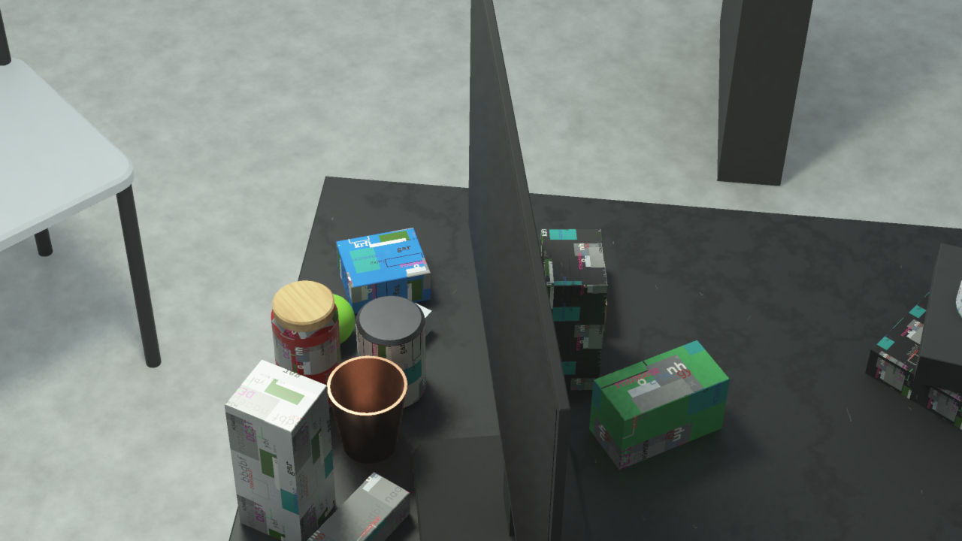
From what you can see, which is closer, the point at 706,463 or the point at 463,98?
the point at 706,463

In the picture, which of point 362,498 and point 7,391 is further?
point 7,391

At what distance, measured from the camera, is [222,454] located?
300.9 centimetres

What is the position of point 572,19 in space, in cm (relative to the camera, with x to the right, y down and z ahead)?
(20.6, -56.8, 393.6)

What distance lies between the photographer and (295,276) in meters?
3.326

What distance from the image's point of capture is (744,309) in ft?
6.656

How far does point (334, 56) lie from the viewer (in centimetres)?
382.4

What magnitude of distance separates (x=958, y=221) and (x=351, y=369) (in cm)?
196.3

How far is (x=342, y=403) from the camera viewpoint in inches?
73.00

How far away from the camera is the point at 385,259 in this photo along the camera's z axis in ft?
6.619

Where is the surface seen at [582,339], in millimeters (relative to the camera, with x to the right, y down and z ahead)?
(109, 74, 1877)

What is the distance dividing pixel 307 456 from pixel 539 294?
0.478 metres

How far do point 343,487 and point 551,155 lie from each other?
6.047 ft

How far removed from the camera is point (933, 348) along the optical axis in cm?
187.4

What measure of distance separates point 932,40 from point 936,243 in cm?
190.1

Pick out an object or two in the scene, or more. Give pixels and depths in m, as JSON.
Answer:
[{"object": "box", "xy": [383, 267], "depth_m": 2.007}]

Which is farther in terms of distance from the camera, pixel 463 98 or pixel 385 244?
pixel 463 98

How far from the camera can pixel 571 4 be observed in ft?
13.050
